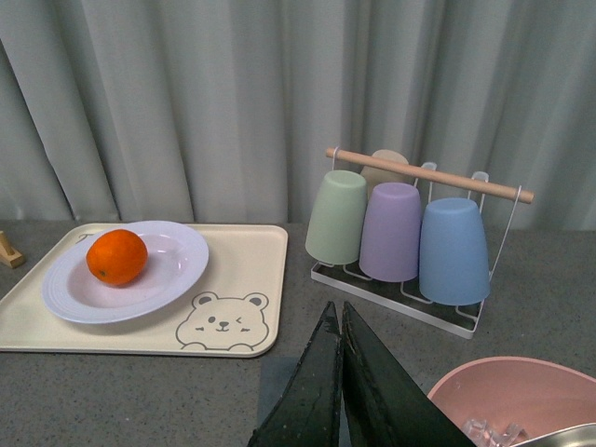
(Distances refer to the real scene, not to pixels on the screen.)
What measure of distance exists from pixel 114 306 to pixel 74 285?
67 millimetres

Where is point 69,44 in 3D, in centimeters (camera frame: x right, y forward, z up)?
(-34.3, 54.9, 27.5)

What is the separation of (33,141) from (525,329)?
79.5 centimetres

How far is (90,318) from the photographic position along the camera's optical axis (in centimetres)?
44.6

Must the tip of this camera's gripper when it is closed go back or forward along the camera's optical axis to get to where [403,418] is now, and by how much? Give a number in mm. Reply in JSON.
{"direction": "back", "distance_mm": 39}

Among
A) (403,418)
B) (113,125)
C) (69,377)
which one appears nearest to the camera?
(403,418)

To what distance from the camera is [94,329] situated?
1.549 ft

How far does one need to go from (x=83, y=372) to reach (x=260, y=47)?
479 mm

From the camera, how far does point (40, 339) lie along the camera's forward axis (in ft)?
1.51

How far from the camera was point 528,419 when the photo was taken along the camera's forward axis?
0.32m

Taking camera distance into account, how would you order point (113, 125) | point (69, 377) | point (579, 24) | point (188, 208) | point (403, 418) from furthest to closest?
point (188, 208), point (113, 125), point (579, 24), point (69, 377), point (403, 418)

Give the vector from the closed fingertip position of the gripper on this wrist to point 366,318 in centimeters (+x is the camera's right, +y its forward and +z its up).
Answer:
(8.1, 38.7, -9.7)

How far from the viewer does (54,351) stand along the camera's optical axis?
43.8cm

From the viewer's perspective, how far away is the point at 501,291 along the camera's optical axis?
1.734 ft

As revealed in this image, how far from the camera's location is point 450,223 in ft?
1.29

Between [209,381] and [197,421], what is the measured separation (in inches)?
1.81

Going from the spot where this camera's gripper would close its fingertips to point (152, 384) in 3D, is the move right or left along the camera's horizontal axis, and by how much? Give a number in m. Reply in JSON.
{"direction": "left", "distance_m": 0.169}

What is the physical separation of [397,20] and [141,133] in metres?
0.42

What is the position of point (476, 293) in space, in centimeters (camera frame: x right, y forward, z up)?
(19.6, 40.6, -7.3)

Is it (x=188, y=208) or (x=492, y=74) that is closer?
(x=492, y=74)

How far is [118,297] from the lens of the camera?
52.2 cm

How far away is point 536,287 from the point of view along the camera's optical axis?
0.54m

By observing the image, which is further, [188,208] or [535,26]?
[188,208]

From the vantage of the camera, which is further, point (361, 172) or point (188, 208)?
point (188, 208)

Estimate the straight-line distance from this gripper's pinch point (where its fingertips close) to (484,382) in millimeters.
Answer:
281

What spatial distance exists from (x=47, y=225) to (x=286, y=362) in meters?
0.56

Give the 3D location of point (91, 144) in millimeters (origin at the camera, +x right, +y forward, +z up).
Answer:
(-352, 627, 142)
